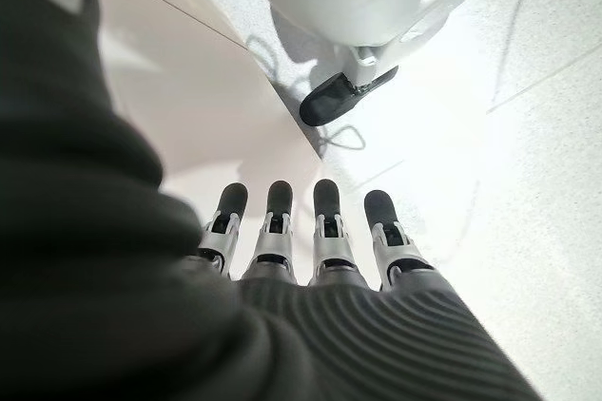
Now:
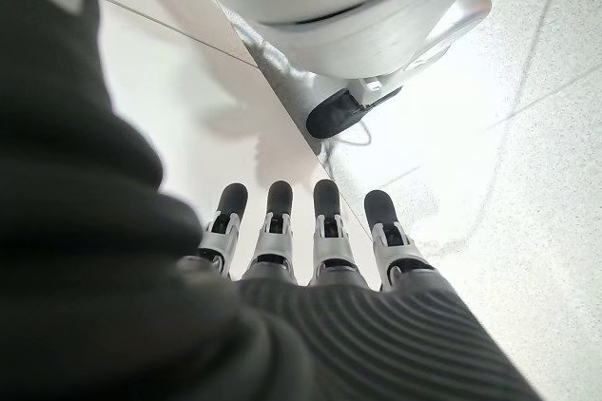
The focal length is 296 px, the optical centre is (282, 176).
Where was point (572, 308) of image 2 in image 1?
[573, 296]
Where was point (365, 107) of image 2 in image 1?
[360, 92]
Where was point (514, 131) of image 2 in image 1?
[511, 116]
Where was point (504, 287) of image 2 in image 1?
[503, 276]
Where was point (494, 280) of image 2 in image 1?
[492, 269]
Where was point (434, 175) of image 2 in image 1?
[430, 162]
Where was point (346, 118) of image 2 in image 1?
[340, 104]
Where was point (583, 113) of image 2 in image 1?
[581, 96]
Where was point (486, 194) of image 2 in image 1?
[483, 181]
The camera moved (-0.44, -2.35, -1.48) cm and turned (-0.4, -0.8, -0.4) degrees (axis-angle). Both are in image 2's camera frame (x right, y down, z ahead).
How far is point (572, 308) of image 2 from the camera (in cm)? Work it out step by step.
Match in image 1: (573, 296)
Lens distortion: too large to triangulate
Estimated depth ≈ 48.7 cm
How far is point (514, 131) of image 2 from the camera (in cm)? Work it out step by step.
Match in image 1: (511, 116)
Lens distortion: too large to triangulate
Estimated depth ≈ 47.8 cm
